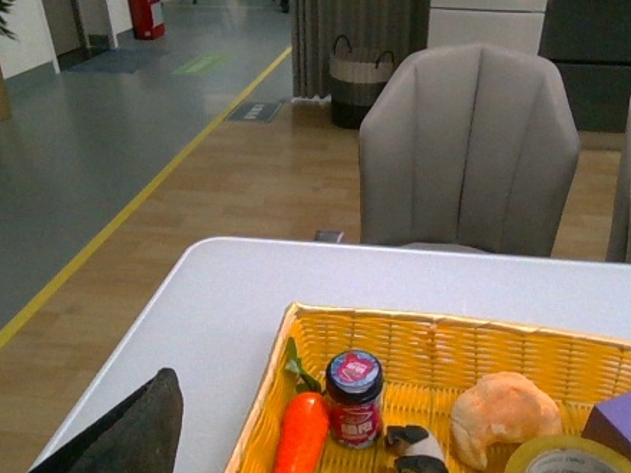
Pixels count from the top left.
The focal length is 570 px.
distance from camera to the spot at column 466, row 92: 1.055 m
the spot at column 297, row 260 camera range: 0.805 m
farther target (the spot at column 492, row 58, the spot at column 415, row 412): the spot at column 492, row 58
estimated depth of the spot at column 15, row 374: 1.686 m
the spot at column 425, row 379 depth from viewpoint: 0.548 m
